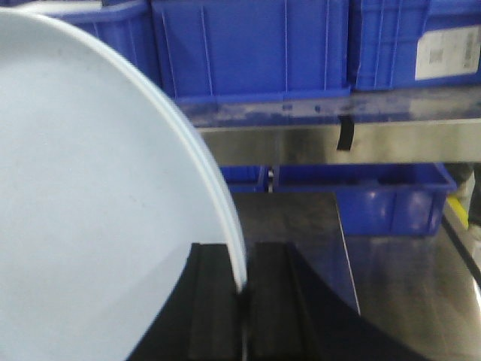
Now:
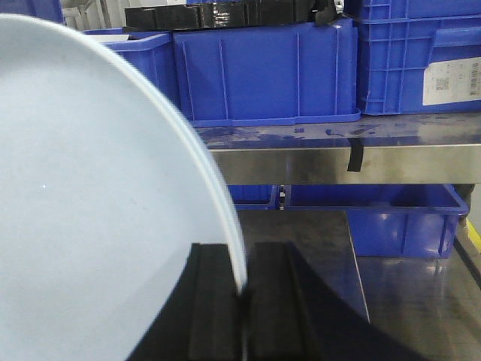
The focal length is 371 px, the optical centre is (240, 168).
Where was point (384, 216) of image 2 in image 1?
[373, 194]
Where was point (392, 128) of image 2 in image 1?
[383, 103]
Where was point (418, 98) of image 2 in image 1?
[411, 71]
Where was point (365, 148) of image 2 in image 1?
[356, 126]
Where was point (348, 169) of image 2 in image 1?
[338, 148]
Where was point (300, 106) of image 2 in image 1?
[288, 81]
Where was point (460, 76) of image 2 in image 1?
[454, 47]
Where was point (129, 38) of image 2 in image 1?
[102, 5]
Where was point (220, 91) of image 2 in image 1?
[203, 65]
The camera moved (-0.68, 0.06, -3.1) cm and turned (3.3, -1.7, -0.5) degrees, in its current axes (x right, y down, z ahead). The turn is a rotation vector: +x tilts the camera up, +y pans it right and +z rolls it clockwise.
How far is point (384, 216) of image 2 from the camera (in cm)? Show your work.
In image 1: (373, 194)
Lens distortion: small
Without the rotation = (373, 194) rotated by (-3.3, 1.7, 0.5) degrees = (386, 217)
Parallax in x = 386 − 384 = 2 px, too small to triangulate
Depth by eye ≈ 112.2 cm
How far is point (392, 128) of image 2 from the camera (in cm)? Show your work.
In image 1: (383, 103)
Lens distortion: small
Without the rotation = (383, 103) rotated by (-3.3, 1.7, 0.5) degrees = (395, 125)
Parallax in x = 395 − 392 = 3 px, too small to triangulate
Depth by eye ≈ 61.0 cm
